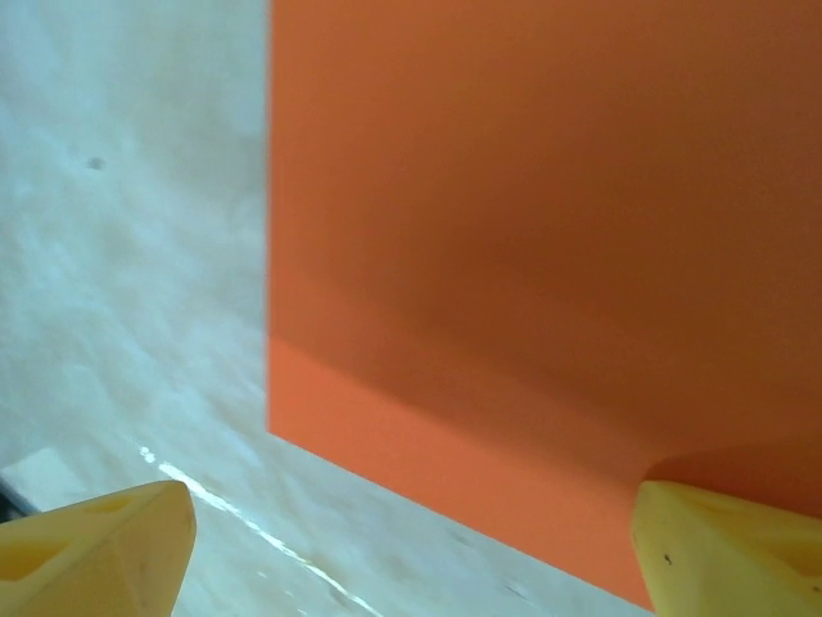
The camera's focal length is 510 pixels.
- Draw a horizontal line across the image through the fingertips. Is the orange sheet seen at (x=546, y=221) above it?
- Yes
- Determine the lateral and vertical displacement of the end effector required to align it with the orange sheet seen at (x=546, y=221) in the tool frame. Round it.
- Right: 2 centimetres; up: 5 centimetres
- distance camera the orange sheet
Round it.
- 9 centimetres
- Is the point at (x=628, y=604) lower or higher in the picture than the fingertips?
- Lower
